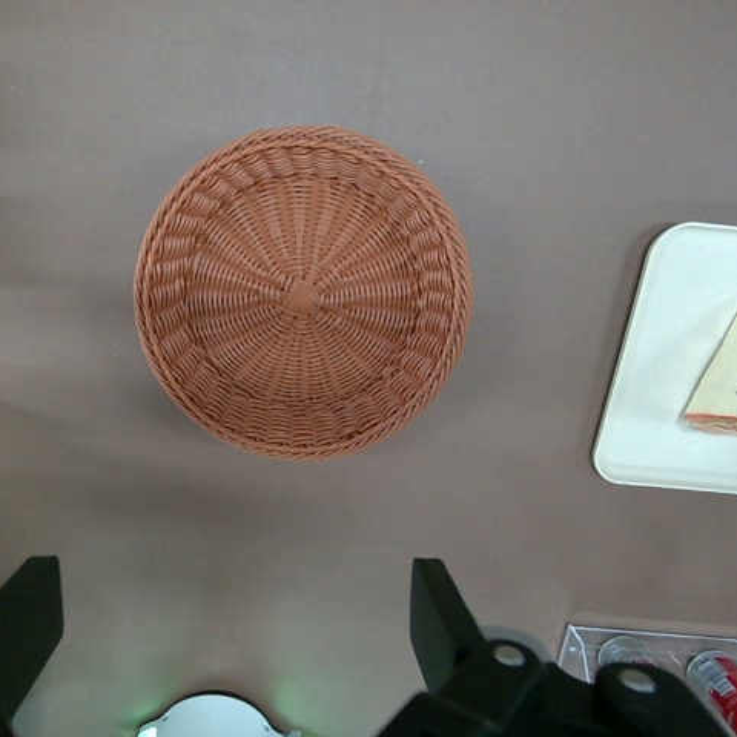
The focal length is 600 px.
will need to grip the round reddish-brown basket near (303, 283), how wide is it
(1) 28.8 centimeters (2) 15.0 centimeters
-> (1) 28.8 centimeters
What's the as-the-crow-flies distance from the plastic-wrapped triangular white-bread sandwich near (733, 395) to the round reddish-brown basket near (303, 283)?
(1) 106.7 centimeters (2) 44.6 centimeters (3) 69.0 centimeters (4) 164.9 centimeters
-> (2) 44.6 centimeters
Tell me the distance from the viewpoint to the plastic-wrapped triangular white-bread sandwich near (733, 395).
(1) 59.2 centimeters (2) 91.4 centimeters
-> (1) 59.2 centimeters
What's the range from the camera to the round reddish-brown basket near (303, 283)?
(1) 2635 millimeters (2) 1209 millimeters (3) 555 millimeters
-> (3) 555 millimeters
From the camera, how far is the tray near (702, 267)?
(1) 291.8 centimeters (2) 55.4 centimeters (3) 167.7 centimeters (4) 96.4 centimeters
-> (2) 55.4 centimeters
